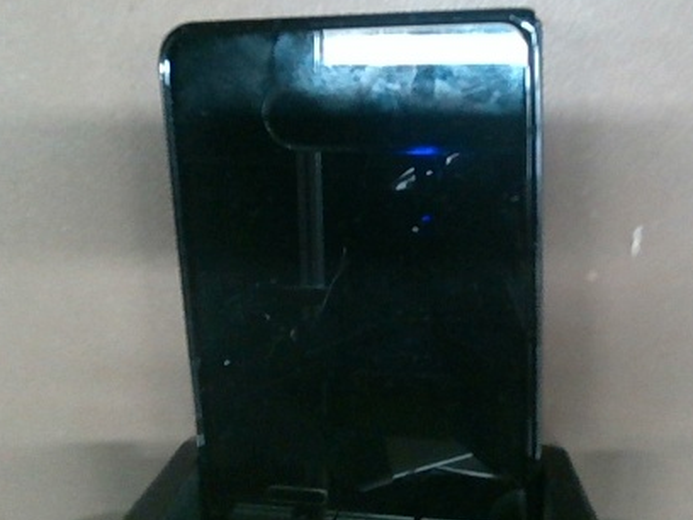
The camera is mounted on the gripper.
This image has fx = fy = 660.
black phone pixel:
<354, 248>
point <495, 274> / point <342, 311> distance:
31mm
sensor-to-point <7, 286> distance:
151mm
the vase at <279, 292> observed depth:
not in this picture
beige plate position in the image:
not in this picture
